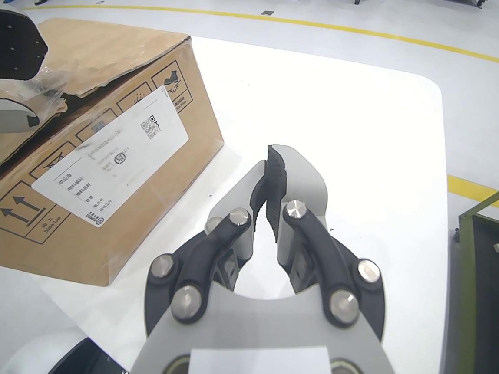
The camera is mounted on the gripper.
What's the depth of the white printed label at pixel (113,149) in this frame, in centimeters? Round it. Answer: 18
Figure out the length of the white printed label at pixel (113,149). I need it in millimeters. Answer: 128
